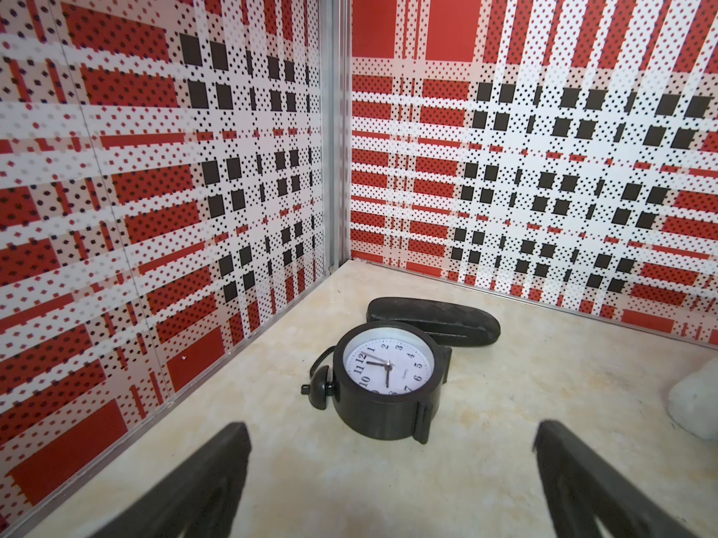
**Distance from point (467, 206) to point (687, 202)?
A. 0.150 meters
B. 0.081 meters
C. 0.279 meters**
C

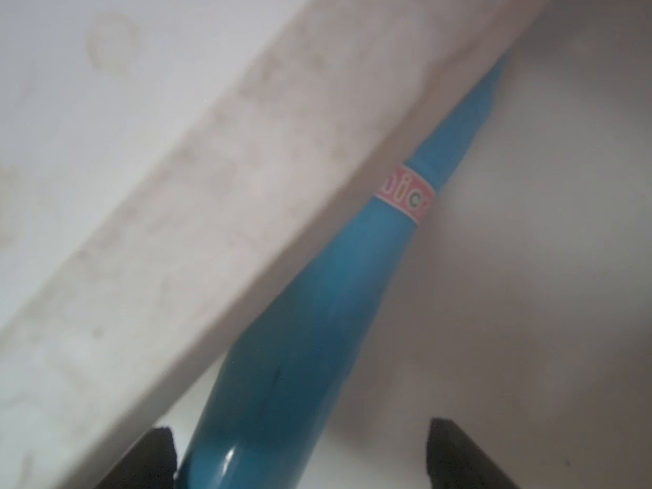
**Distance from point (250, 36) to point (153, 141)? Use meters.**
0.020 meters

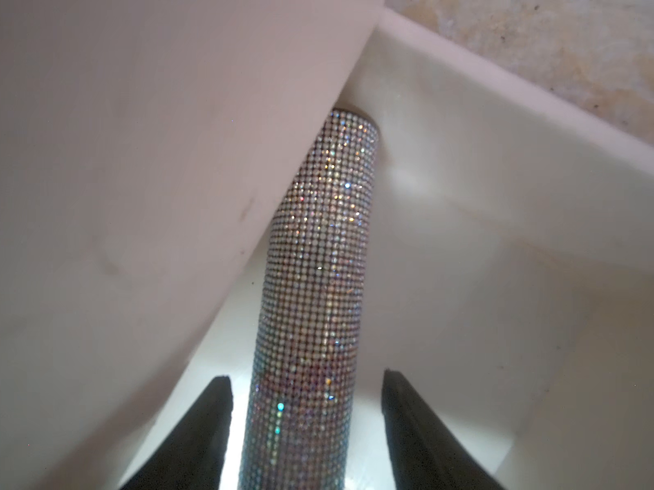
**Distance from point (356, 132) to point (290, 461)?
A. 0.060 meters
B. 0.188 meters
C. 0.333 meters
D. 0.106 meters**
D

